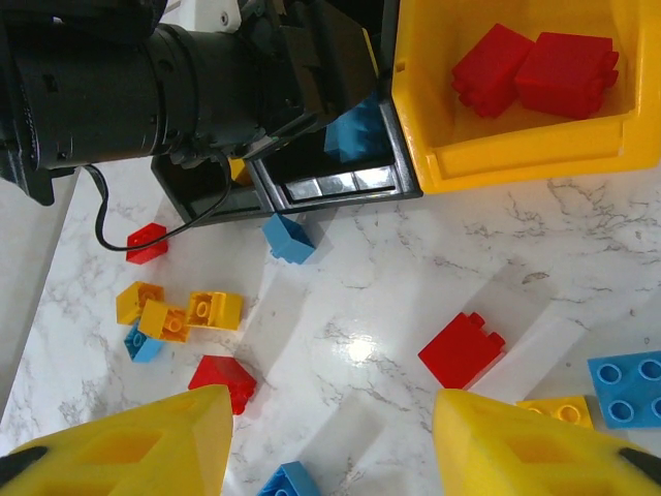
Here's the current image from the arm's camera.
Q1. Euclidean distance, fingertips → the stray blue brick near (625, 379)?
A1. ~6 inches

Q2. Euclidean distance, fingertips → the red lego near (460, 355)?
A2. ~6 inches

Q3. Euclidean distance, fingertips → the yellow brick near (131, 300)?
A3. ~15 inches

